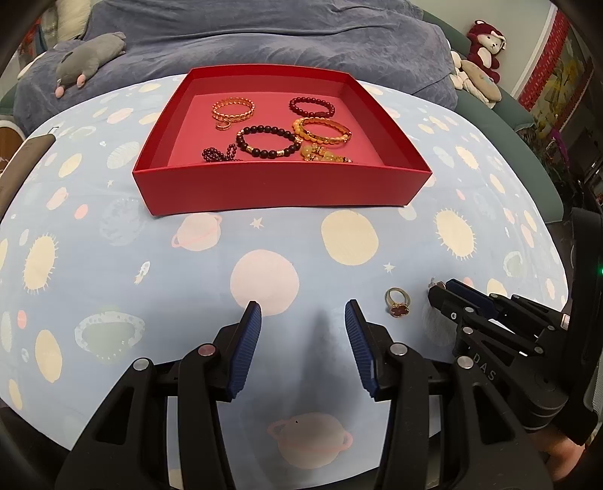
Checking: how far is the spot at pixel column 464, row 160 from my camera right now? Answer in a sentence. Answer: I'd say 32.6 cm.
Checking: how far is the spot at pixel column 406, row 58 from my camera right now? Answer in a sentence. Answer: I'd say 80.3 cm.
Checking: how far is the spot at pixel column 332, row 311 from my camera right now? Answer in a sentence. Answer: I'd say 15.5 cm.
